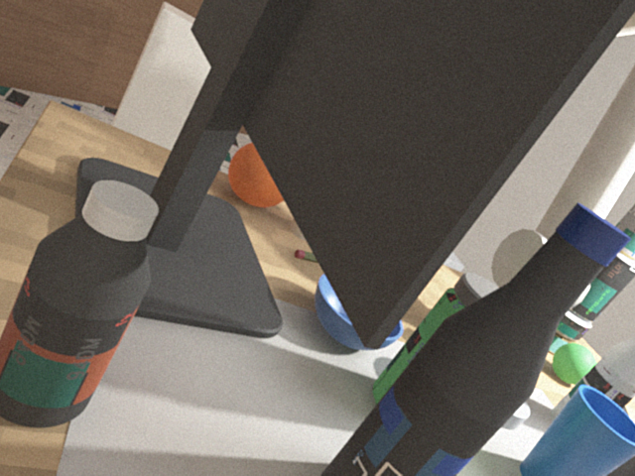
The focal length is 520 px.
<question>is the cup at [585, 438] nearer to camera compared to the bottle at [72, 309]</question>
<answer>No.</answer>
<question>The spot at pixel [414, 466] and the spot at pixel [63, 248]: which of them is farther from the lens? Reply in plain English.</question>
<answer>The spot at pixel [414, 466].</answer>
<question>hey which is further back, the spot at pixel [191, 210] or the spot at pixel [138, 223]
Reply in plain English.</question>
<answer>the spot at pixel [191, 210]</answer>
<question>What is the depth value of the spot at pixel [459, 343]? No need to be exact. Reply in plain English.</question>
<answer>The camera is 27 centimeters from the spot at pixel [459, 343].</answer>
<question>Estimate the distance that separates the cup at [585, 438] and the bottle at [72, 309]. No need to be exact. Reply in plain English.</question>
<answer>Best guess: 40 centimeters.</answer>
<question>The spot at pixel [408, 19] from the spot at pixel [138, 223], distance? No need to be exact. Reply in plain English.</question>
<answer>roughly 17 centimeters</answer>
<question>Could you work out the distance between the spot at pixel [63, 248] and the spot at pixel [459, 343]? No need to be exact. Reply in plain English.</question>
<answer>Looks like 20 centimeters.</answer>
<question>Looking at this photo, what's the depth of the spot at pixel [127, 205]? No need to be exact. Reply in plain English.</question>
<answer>The depth is 24 centimeters.</answer>
